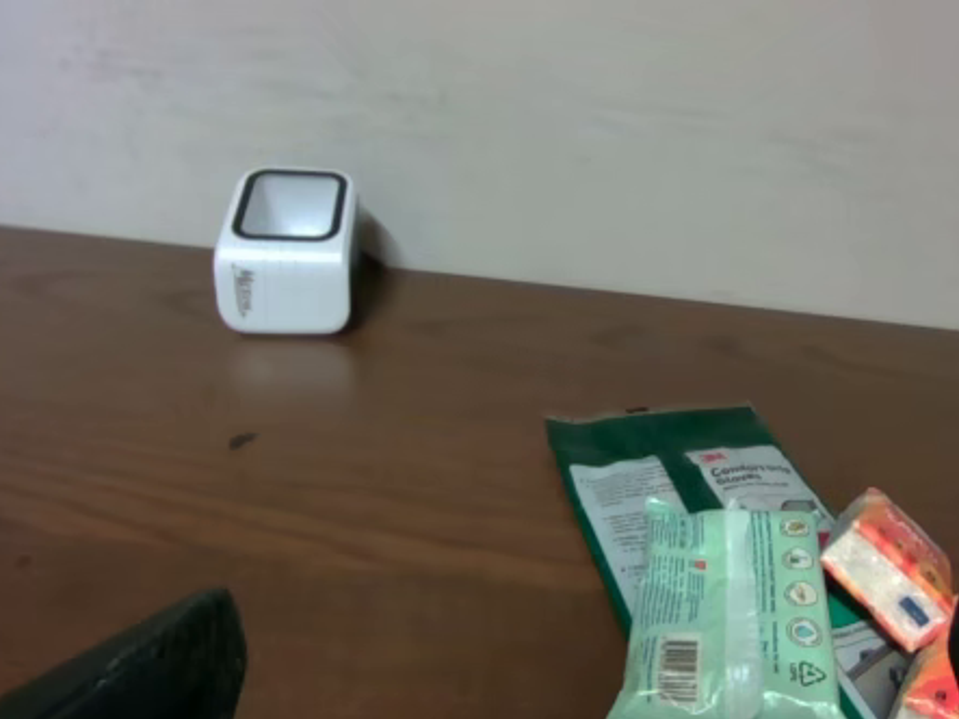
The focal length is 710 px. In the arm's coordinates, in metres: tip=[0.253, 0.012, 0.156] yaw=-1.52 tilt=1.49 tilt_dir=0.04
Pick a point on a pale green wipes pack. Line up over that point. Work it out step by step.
Pale green wipes pack: pixel (728, 696)
Spot straight below the gripper: below the image
Error right in the image ≈ 0.060 m
Error up in the image ≈ 0.092 m
Image right, in the arm's axes = (cos(yaw), sin(yaw)) = (cos(-1.52), sin(-1.52)) = (0.051, -0.999)
Image up, in the arm's axes = (-sin(yaw), cos(yaw)) = (0.999, 0.051)
Move = error right × image right + error up × image up = 0.060 × (0.051, -0.999) + 0.092 × (0.999, 0.051) = (0.095, -0.055) m
Target = tip + move = (0.253, 0.012) + (0.095, -0.055) = (0.348, -0.043) m
Distance to move = √(0.095² + (-0.055)²) = 0.110 m
Lined up before moving (within 0.02 m)? 0.110 ≥ 0.02, so no
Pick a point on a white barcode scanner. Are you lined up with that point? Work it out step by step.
White barcode scanner: pixel (284, 245)
Spot straight below the gripper: below the image
Error right in the image ≈ -0.198 m
Error up in the image ≈ 0.394 m
Image right, in the arm's axes = (cos(yaw), sin(yaw)) = (cos(-1.52), sin(-1.52)) = (0.051, -0.999)
Image up, in the arm's axes = (-sin(yaw), cos(yaw)) = (0.999, 0.051)
Move = error right × image right + error up × image up = -0.198 × (0.051, -0.999) + 0.394 × (0.999, 0.051) = (0.384, 0.218) m
Target = tip + move = (0.253, 0.012) + (0.384, 0.218) = (0.637, 0.230) m
Distance to move = √(0.384² + 0.218²) = 0.442 m
Lined up (within 0.02 m)? 0.442 ≥ 0.02, so no
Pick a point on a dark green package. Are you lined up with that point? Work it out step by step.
Dark green package: pixel (693, 458)
Spot straight below the gripper: below the image
Error right in the image ≈ 0.072 m
Error up in the image ≈ 0.262 m
Image right, in the arm's axes = (cos(yaw), sin(yaw)) = (cos(-1.52), sin(-1.52)) = (0.051, -0.999)
Image up, in the arm's axes = (-sin(yaw), cos(yaw)) = (0.999, 0.051)
Move = error right × image right + error up × image up = 0.072 × (0.051, -0.999) + 0.262 × (0.999, 0.051) = (0.265, -0.059) m
Target = tip + move = (0.253, 0.012) + (0.265, -0.059) = (0.518, -0.047) m
Distance to move = √(0.265² + (-0.059)²) = 0.271 m
Lined up (within 0.02 m)? 0.271 ≥ 0.02, so no
